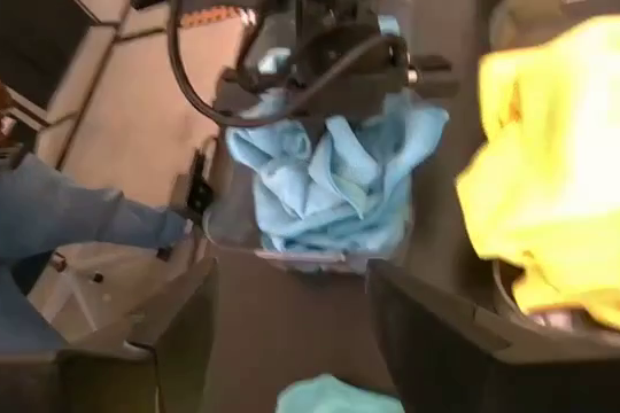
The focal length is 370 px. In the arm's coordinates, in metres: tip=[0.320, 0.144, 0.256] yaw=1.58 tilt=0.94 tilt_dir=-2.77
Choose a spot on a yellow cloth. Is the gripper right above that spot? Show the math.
Yellow cloth: pixel (542, 179)
Where the gripper would land: (403, 359)
Gap right in the image ≈ 0.103 m
Gap up in the image ≈ 0.075 m
Image right, in the arm's axes = (cos(yaw), sin(yaw)) = (cos(1.58), sin(1.58)) = (-0.009, 1.000)
Image up, in the arm's axes = (-sin(yaw), cos(yaw)) = (-1.000, -0.009)
Move = gap right × image right + gap up × image up = 0.103 × (-0.009, 1.000) + 0.075 × (-1.000, -0.009) = (-0.076, 0.102) m
Goal = tip + move = (0.320, 0.144) + (-0.076, 0.102) = (0.244, 0.246) m
Length of the move = √((-0.076)² + 0.102²) = 0.127 m
Lined up (within 0.02 m)? 0.127 ≥ 0.02, so no
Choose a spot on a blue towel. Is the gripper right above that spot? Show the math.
Blue towel: pixel (320, 395)
Where the gripper would land: (403, 359)
Gap right in the image ≈ -0.060 m
Gap up in the image ≈ -0.027 m
Image right, in the arm's axes = (cos(yaw), sin(yaw)) = (cos(1.58), sin(1.58)) = (-0.009, 1.000)
Image up, in the arm's axes = (-sin(yaw), cos(yaw)) = (-1.000, -0.009)
Move = gap right × image right + gap up × image up = -0.060 × (-0.009, 1.000) + (-0.027) × (-1.000, -0.009) = (0.028, -0.060) m
Goal = tip + move = (0.320, 0.144) + (0.028, -0.060) = (0.348, 0.084) m
Length of the move = √(0.028² + (-0.060)²) = 0.066 m
Lined up (within 0.02 m)? 0.066 ≥ 0.02, so no
